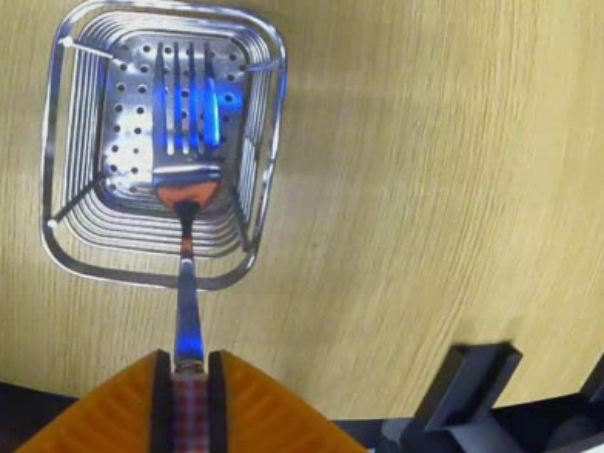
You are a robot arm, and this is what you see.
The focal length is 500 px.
In this picture, how far from the camera is the round wooden table near (424, 43)?
Options: 0.245 m | 0.072 m | 0.163 m | 0.109 m
Answer:
0.245 m
Can you tell how far the point at (13, 370) is from the camera?
Options: 0.284 m | 0.195 m | 0.412 m
Answer:
0.284 m
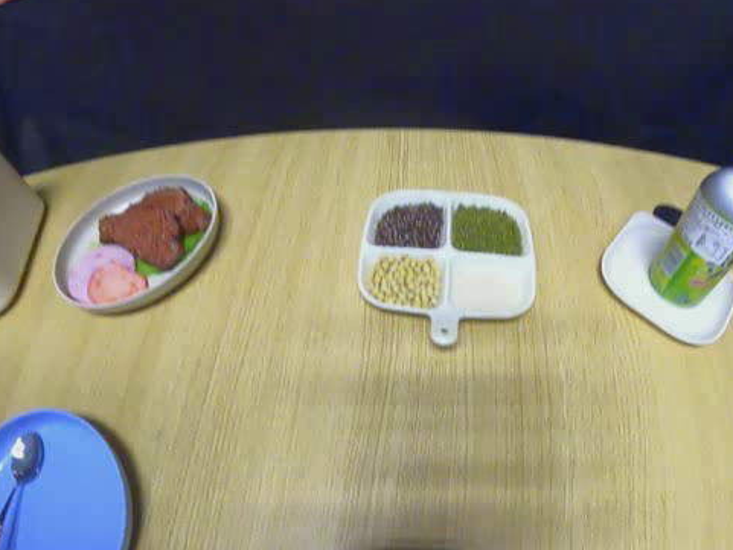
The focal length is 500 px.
In this picture, how far from the camera is the divided tray near (447, 253)?
Options: 0.635 m | 0.920 m | 0.439 m
Answer:
0.439 m
Can you tell how far the bottle near (710, 229) is from the camera?
Options: 0.151 m | 0.216 m | 0.310 m
Answer:
0.310 m
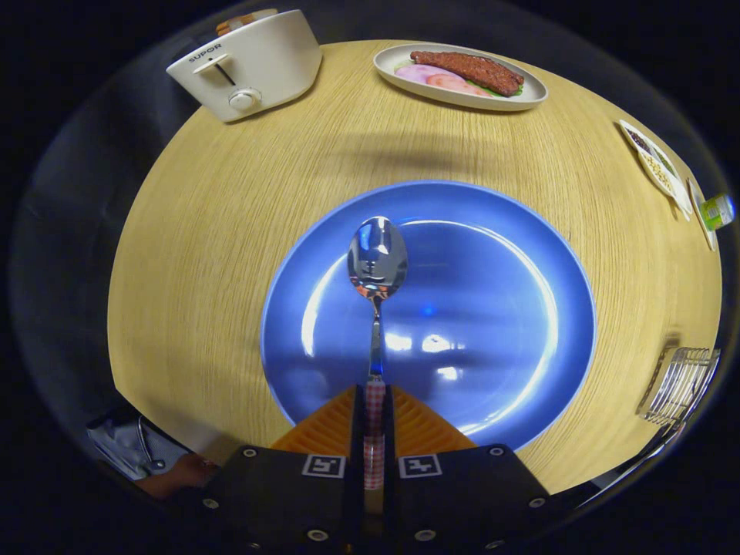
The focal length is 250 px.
In this picture, how far from the camera is the point at (369, 358)?
Options: 0.093 m | 0.155 m
Answer:
0.155 m
Can you tell how far the point at (368, 113) is from the camera?
Options: 0.197 m | 0.751 m | 0.384 m | 1.468 m
Answer:
0.197 m
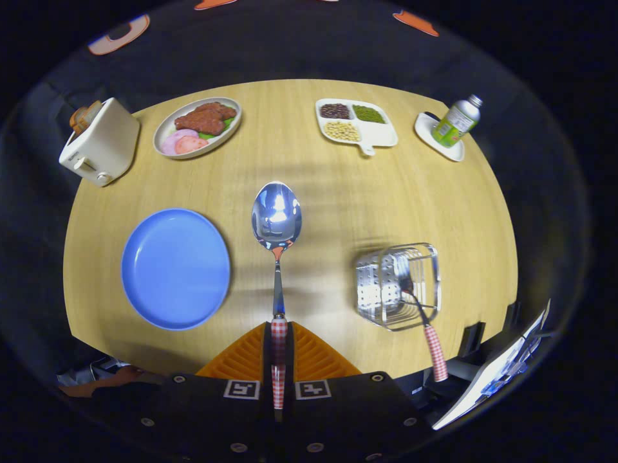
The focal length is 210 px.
In this picture, how far from the camera is the plate near (176, 268)?
Options: 0.105 m | 0.065 m | 0.274 m | 0.170 m
Answer:
0.274 m
Can you tell how far the spoon near (276, 215) is from the camera?
Options: 0.164 m | 0.274 m
Answer:
0.164 m
